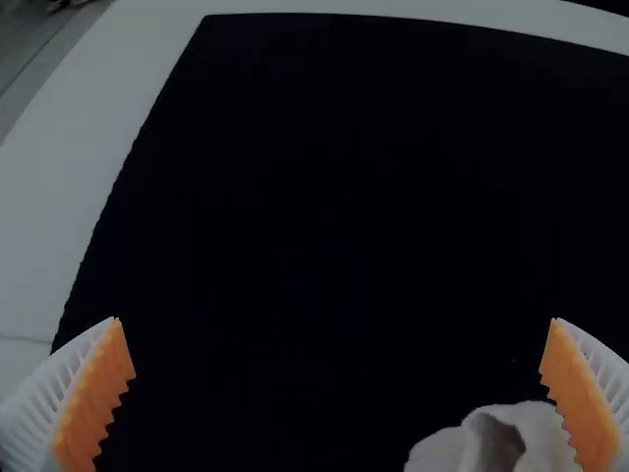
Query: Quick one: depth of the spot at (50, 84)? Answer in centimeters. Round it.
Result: 59cm
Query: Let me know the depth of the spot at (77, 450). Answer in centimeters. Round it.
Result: 9cm
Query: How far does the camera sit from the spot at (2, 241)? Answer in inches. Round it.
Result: 16in
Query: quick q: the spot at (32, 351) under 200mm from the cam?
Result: no
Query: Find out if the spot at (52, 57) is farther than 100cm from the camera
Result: yes
